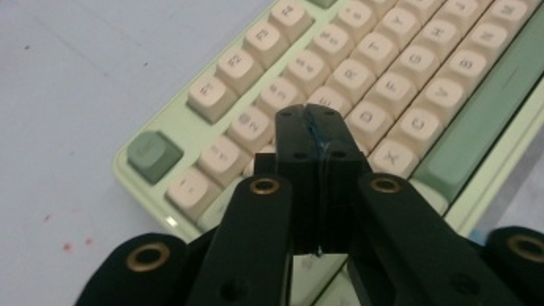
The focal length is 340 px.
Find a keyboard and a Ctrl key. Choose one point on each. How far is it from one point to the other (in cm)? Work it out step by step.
Keyboard: pixel (440, 51), depth ≈ 15.7 cm
Ctrl key: pixel (153, 153), depth ≈ 14.7 cm
Gap in the image plane ≈ 13.6 cm
Depth gap = 15.7 - 14.7 = 1.0 cm
Distance = √(gap in the image plane² + depth gap²) = √(13.6² + 1.0²) = 13.6 cm
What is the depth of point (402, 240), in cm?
6.2
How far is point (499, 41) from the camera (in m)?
0.152
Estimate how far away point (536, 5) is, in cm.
16.2
